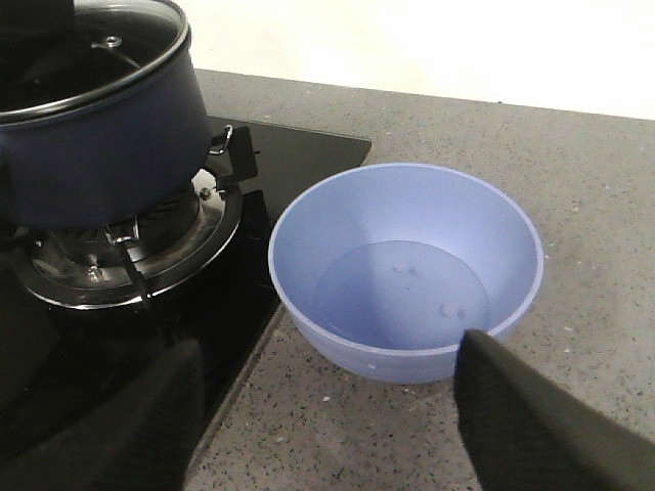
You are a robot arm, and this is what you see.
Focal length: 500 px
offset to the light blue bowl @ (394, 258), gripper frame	right 5 centimeters, down 6 centimeters and forward 21 centimeters
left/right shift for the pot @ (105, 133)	left 12 centimeters
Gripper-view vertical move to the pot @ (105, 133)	up
